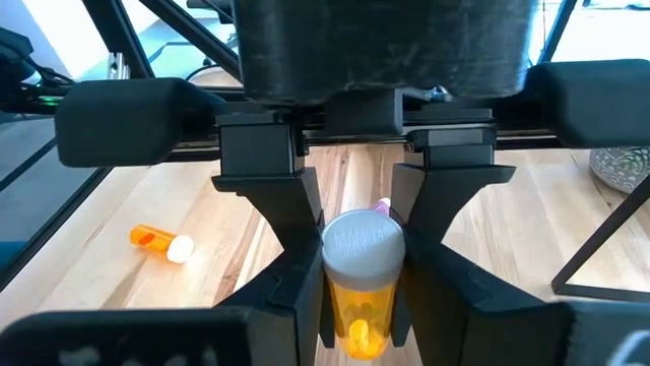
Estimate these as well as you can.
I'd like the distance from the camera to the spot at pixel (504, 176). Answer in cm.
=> 11.1
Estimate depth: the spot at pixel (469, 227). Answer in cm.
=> 34.3
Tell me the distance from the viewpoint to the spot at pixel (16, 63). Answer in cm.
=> 50.5
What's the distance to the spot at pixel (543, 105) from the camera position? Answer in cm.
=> 10.8
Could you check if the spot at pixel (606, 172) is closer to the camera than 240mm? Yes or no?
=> no
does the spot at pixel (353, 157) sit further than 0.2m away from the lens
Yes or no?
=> yes
